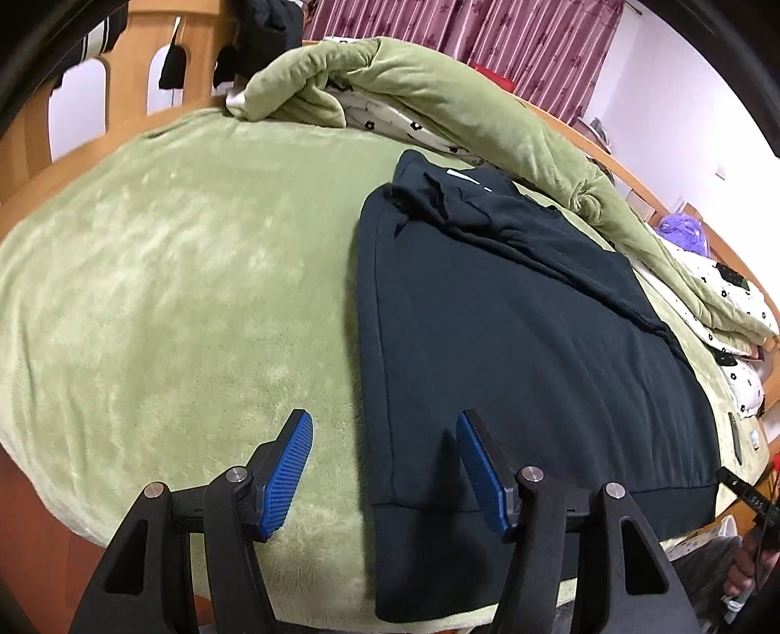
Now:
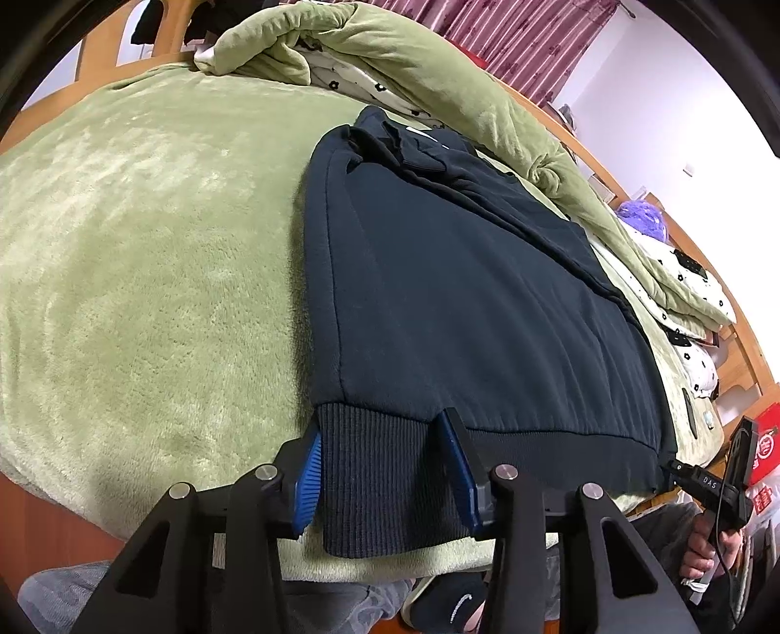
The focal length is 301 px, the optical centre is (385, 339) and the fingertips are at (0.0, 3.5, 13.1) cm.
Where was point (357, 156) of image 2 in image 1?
[402, 217]
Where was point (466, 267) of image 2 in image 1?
[514, 338]
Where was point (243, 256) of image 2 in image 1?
[300, 352]
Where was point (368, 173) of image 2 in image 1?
[415, 234]
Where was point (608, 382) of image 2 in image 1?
[650, 435]
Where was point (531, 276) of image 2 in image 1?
[579, 331]
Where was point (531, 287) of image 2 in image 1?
[579, 346]
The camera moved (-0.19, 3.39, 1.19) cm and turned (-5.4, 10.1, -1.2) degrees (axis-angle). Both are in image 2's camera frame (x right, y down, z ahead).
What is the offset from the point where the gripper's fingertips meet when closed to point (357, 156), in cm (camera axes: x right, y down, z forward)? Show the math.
In image 1: (402, 217)
Lens distortion: too large to triangulate
Depth: about 25.2 cm
Right of the camera: about -2.7 cm
Down from the camera: about -17.7 cm
Offset = (right, down, depth) - fingertips = (-2.7, -17.7, 25.2) - (0.0, 3.5, 13.1) = (-2.7, -21.2, 12.1) cm
Between the fingers? no
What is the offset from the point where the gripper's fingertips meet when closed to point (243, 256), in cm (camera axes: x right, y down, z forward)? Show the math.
In image 1: (300, 352)
Lens distortion: too large to triangulate
Depth: about 14.1 cm
Right of the camera: about -7.4 cm
Down from the camera: about -4.3 cm
Offset = (right, down, depth) - fingertips = (-7.4, -4.3, 14.1) - (0.0, 3.5, 13.1) = (-7.4, -7.8, 1.0) cm
Between the fingers? no
